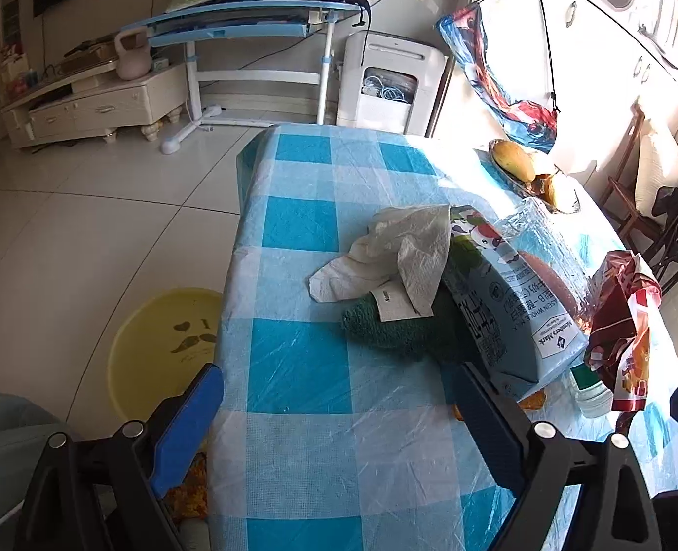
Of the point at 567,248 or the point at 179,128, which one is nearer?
the point at 567,248

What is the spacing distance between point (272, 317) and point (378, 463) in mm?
103

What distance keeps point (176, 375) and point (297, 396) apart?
16.93 inches

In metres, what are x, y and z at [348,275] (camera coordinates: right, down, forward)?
(0.006, 0.000, 0.201)

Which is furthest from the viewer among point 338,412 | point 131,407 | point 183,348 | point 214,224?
point 214,224

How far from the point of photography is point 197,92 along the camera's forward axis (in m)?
1.068

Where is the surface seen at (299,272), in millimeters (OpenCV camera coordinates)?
(-26, -2, 202)

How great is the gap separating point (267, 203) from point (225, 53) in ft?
4.508

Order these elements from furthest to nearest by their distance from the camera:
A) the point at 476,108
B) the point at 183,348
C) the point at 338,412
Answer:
the point at 476,108, the point at 183,348, the point at 338,412

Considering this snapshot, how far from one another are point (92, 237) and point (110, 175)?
0.372 meters

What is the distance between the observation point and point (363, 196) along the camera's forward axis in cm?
26.1

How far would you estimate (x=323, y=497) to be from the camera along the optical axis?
11.9 cm

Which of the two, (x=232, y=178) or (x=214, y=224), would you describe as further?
(x=232, y=178)

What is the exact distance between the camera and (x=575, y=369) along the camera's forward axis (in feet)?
0.514

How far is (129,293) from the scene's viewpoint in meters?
0.638

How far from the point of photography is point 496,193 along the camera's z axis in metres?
0.305

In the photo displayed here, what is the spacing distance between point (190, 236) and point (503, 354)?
0.827 meters

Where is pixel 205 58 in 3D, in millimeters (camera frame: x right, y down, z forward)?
(-634, -1045, 1077)

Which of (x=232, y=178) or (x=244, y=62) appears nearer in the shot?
(x=232, y=178)

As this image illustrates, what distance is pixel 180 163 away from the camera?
995 mm

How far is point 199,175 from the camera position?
95.3 cm

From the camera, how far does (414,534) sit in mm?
109

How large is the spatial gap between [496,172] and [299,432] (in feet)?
1.174
